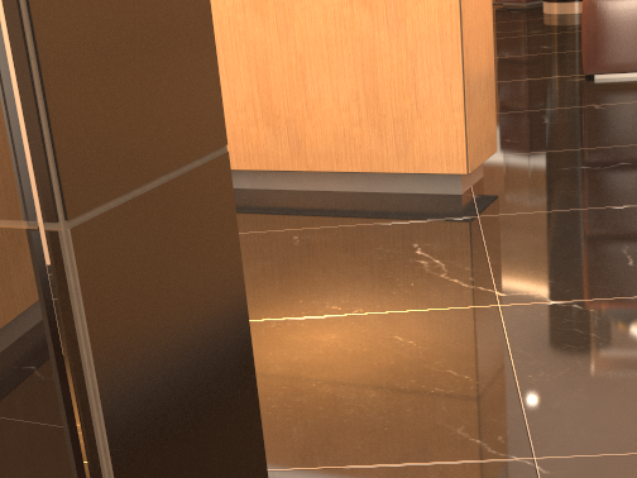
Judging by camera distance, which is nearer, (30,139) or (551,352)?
(30,139)

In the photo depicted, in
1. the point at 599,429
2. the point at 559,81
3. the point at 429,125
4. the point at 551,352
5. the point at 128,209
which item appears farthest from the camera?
the point at 559,81

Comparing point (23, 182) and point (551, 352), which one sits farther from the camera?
point (551, 352)

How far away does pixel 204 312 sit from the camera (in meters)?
1.63

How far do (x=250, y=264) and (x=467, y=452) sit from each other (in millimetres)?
1688

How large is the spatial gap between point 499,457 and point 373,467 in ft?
0.97

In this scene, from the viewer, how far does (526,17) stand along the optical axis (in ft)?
33.9

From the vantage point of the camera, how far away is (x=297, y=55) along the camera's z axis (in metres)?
4.89

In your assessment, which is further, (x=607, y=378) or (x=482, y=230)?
(x=482, y=230)

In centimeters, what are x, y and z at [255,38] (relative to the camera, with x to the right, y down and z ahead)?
(-27, -87, 495)

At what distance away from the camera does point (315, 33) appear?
4.82 m

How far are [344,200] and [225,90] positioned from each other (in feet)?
2.47

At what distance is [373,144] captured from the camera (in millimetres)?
4861

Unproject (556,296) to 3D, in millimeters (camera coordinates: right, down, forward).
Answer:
(753, 183, 3562)

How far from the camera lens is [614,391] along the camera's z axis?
2.88 meters

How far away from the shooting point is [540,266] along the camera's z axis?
3849mm

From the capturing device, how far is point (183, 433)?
1.59m

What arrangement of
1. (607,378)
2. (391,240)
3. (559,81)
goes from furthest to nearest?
(559,81) > (391,240) > (607,378)

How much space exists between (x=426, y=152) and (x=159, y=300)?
131 inches

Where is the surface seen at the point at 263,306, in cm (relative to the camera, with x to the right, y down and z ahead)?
(-18, 23, 372)

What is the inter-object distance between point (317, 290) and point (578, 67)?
429cm

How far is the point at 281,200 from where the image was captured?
501 cm

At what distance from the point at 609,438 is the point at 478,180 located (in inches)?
97.6
